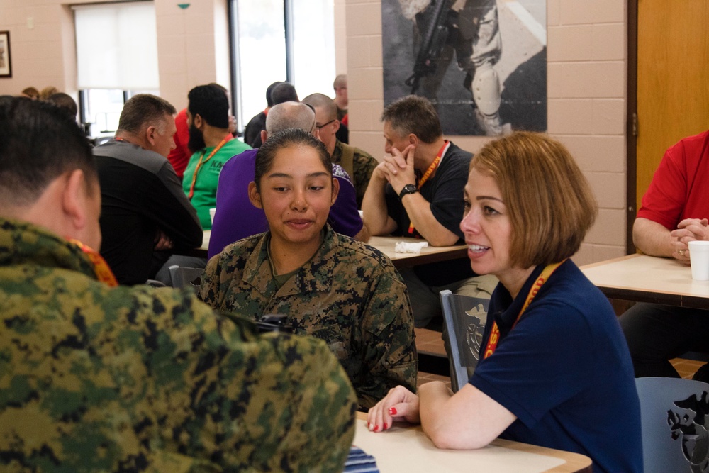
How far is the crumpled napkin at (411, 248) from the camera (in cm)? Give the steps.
Opposite edges: (394, 246), (428, 246)
True size ≈ 14.6 cm
Size in the image = 428 - 394 = 34 px
Focal length ≈ 850 px
Depth = focal length × true size / size in the image = 850 × 14.6 / 34 = 365.0 cm
